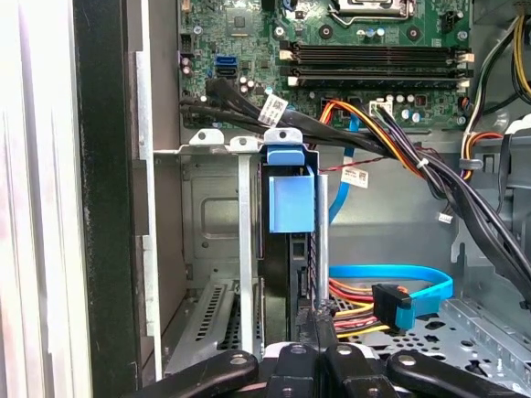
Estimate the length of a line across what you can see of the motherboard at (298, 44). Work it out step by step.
Real size: about 24.1 cm
Opposite edges: (180, 44), (468, 44)
Size in the image = 468 - 180 = 288 px
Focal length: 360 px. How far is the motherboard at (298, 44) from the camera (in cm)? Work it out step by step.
Depth = focal length * real size / size in the image = 360 * 24.1 / 288 = 30.1 cm
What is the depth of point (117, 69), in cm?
14.1
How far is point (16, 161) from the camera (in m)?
0.307
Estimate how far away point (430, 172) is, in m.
0.256
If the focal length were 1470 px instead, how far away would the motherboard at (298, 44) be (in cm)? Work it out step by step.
Depth = focal length * real size / size in the image = 1470 * 24.1 / 288 = 123.0 cm
